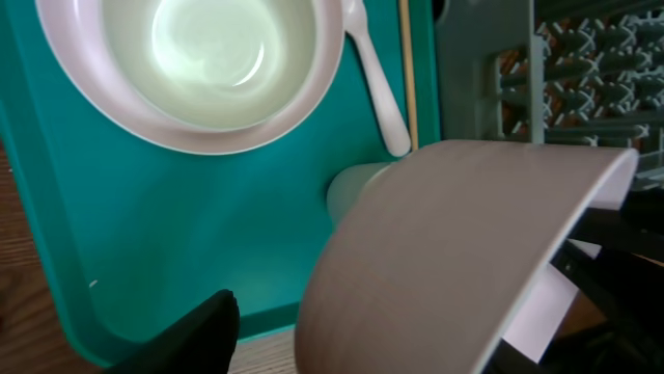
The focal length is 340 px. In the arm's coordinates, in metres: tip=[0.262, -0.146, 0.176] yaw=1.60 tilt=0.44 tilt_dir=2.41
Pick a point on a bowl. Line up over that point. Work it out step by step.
Bowl: pixel (70, 17)
Going straight down, the gripper lands at: (262, 198)
Error right in the picture ≈ -0.112 m
Error up in the picture ≈ 0.118 m
Picture right, in the arm's axes = (cos(yaw), sin(yaw)) = (cos(1.60), sin(1.60)) = (-0.029, 1.000)
Picture up, in the arm's axes = (-sin(yaw), cos(yaw)) = (-1.000, -0.029)
Move = error right × picture right + error up × picture up = -0.112 × (-0.029, 1.000) + 0.118 × (-1.000, -0.029) = (-0.115, -0.115) m
Goal = tip + move = (0.262, -0.146) + (-0.115, -0.115) = (0.147, -0.261) m
Length of the move = √((-0.115)² + (-0.115)²) = 0.163 m
Lined up to begin with (within 0.02 m)? 0.163 ≥ 0.02, so no
